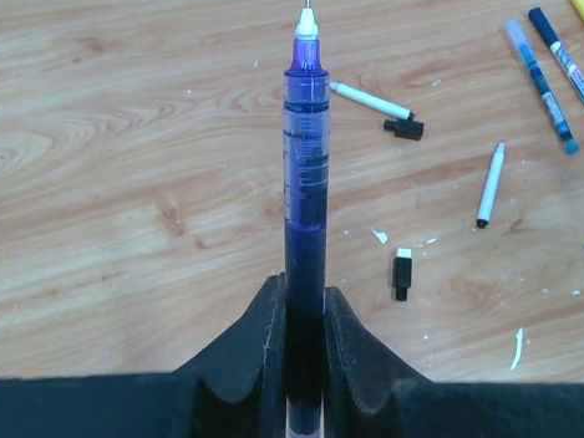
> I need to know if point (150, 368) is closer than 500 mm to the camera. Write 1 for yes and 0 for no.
1
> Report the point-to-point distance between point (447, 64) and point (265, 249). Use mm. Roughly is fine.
245
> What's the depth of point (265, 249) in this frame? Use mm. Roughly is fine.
386
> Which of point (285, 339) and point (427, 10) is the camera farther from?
point (427, 10)
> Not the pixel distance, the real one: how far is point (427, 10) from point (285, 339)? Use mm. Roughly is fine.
441
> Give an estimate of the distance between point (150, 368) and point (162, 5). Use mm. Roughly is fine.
324
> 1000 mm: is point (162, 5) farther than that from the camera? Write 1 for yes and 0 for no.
0
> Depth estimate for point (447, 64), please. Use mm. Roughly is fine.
451
